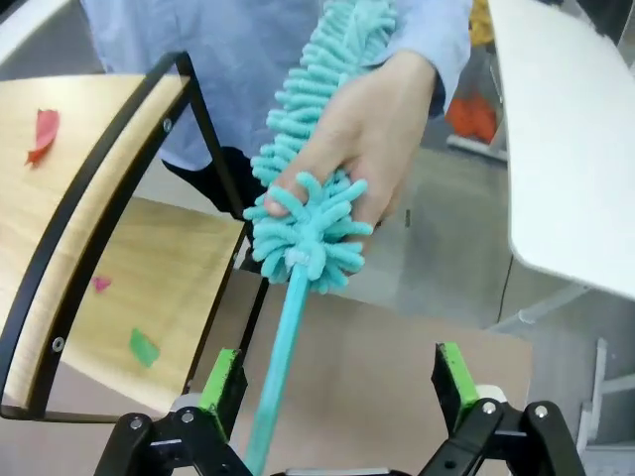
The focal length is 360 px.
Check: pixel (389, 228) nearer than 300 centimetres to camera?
Yes.
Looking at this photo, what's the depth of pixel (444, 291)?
1.238 metres.
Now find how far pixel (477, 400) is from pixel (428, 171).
1.480 metres.
